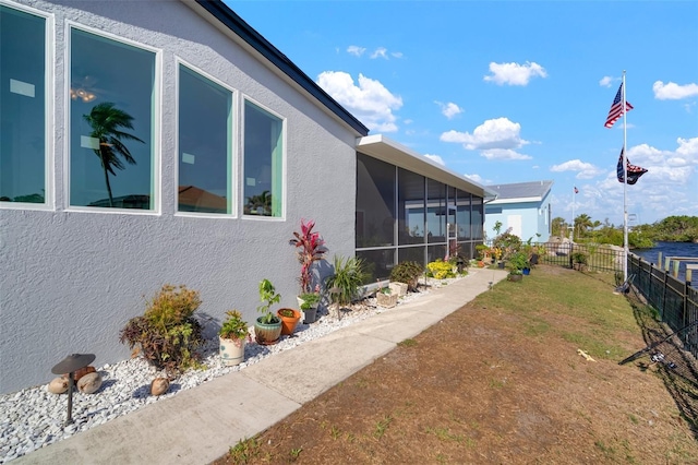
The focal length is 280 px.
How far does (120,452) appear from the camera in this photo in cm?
204

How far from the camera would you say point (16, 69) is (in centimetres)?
269

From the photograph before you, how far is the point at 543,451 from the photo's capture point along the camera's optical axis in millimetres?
2225

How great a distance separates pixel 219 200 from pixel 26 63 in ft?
7.34

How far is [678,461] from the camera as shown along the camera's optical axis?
2188 millimetres

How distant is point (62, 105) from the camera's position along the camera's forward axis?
9.33 ft

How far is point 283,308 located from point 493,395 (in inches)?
135

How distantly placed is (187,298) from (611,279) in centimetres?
1390

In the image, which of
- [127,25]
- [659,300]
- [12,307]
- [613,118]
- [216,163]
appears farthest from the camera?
[613,118]

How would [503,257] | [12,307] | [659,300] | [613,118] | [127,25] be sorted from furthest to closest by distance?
[503,257] → [613,118] → [659,300] → [127,25] → [12,307]

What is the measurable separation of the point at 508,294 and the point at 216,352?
730cm

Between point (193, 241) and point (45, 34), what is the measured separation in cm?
248

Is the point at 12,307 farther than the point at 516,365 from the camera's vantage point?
No

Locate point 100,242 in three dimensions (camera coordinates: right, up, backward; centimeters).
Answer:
(-265, -11, -301)

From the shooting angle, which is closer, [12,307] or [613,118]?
[12,307]

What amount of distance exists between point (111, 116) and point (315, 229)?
355cm

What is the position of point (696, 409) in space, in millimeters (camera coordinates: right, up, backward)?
(3570, -1822, -2891)

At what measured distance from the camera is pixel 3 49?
2.63 meters

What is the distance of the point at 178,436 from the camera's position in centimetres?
223

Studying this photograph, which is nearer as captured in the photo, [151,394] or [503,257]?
[151,394]

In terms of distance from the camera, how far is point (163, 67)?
3547 millimetres

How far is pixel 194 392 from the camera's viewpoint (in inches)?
113

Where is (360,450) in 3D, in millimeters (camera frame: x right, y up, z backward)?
(88, -1679, -2170)
